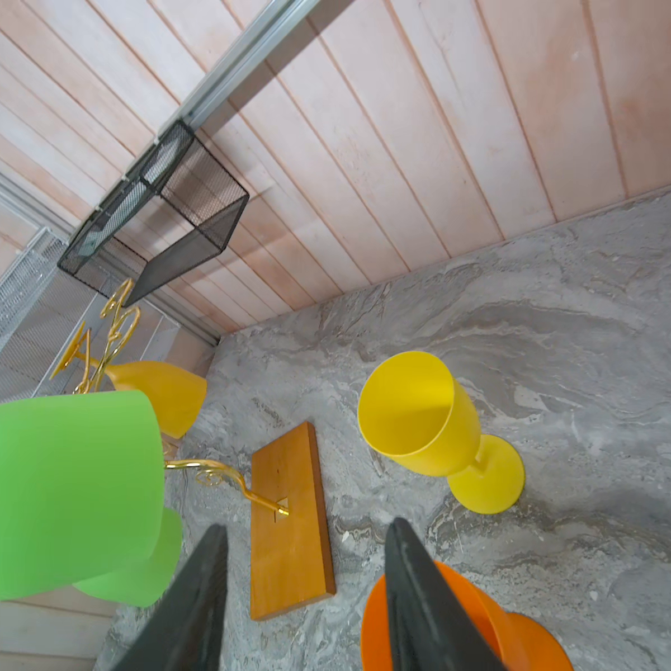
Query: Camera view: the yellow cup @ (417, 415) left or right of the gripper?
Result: right
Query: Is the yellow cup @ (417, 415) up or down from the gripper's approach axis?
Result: down
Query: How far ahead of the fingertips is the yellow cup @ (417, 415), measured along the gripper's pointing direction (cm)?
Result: 21.8 cm
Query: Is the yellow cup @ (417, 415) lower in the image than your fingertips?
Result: no
